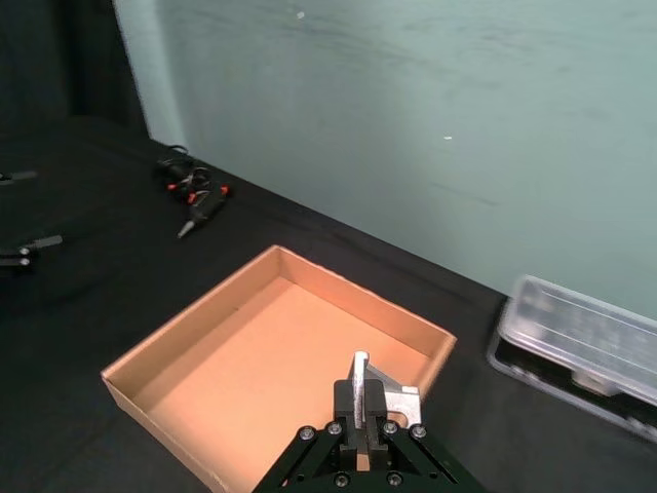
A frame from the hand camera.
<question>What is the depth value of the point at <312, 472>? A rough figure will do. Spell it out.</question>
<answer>Eleven centimetres.</answer>
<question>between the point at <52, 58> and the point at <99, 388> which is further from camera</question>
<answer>The point at <52, 58>.</answer>
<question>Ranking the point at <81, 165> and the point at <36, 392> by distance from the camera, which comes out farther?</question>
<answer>The point at <81, 165>.</answer>
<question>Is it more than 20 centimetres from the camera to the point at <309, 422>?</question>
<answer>Yep.</answer>
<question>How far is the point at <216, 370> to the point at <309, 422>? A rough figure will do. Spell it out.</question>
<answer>Nine centimetres.</answer>
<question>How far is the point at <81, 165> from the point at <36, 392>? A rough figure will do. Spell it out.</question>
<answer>Thirty-nine centimetres.</answer>
